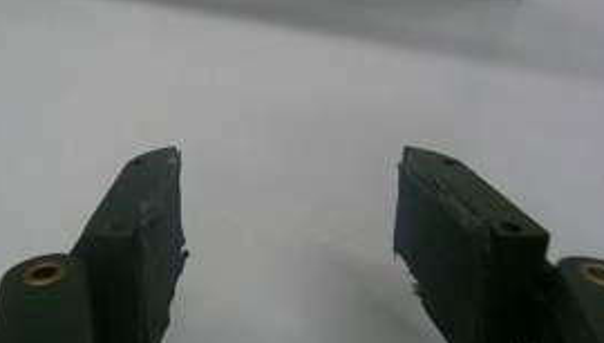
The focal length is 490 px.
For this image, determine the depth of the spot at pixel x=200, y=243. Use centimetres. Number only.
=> 14.0
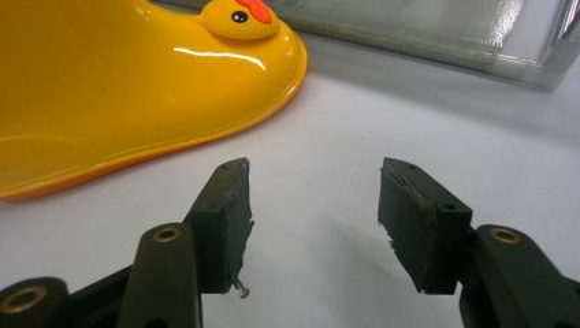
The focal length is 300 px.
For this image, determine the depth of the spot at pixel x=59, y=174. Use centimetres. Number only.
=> 15.6
